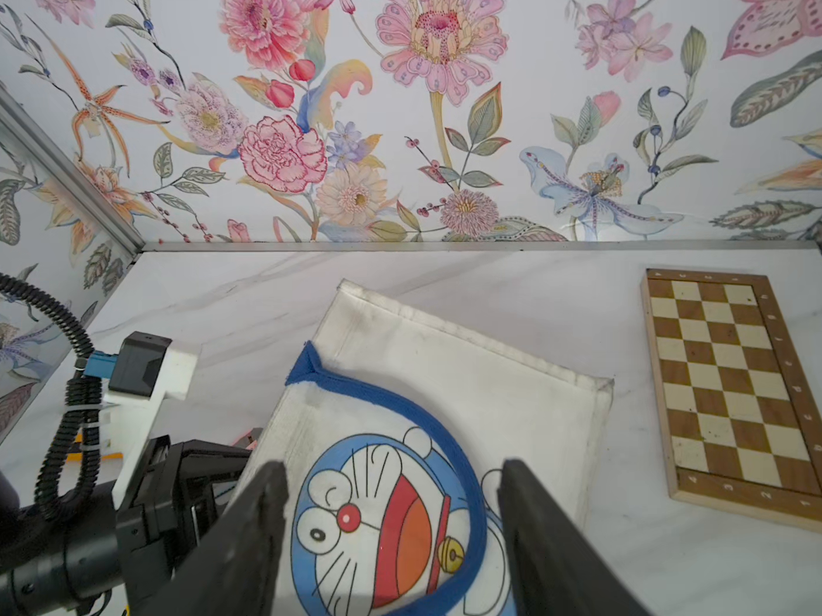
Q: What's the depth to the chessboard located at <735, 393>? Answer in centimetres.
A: Close to 39 centimetres.
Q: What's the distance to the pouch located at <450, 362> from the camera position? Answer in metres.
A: The depth is 0.28 metres.
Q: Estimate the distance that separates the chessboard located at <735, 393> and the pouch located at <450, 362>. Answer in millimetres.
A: Around 323 millimetres, point to point.
